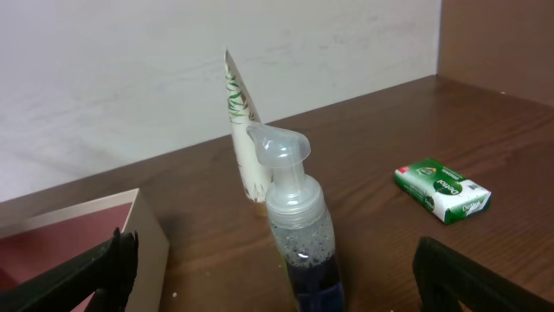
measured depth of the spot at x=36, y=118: 20.5 inches
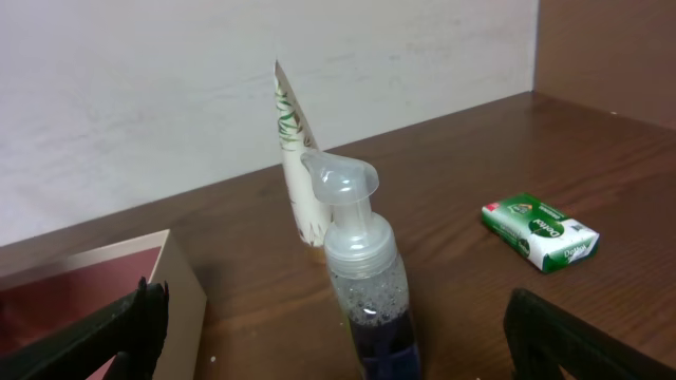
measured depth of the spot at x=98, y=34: 18.7 inches
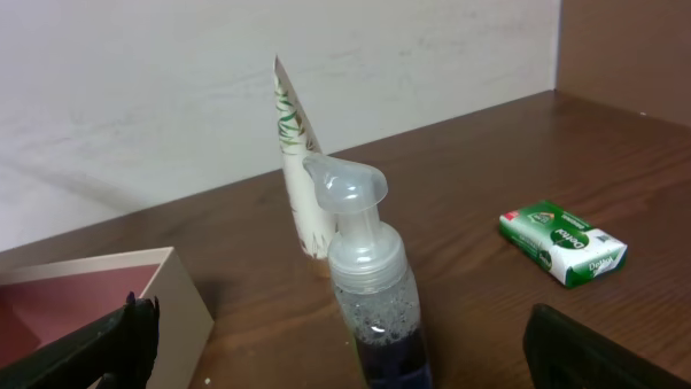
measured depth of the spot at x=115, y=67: 19.7 inches
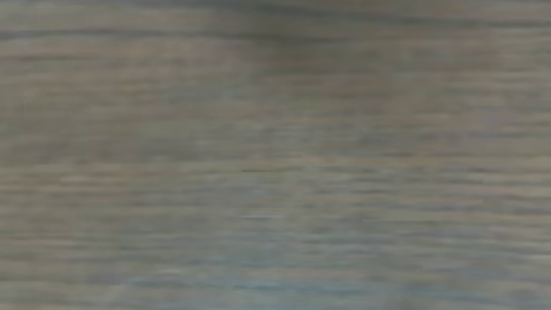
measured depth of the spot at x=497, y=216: 10.4 inches
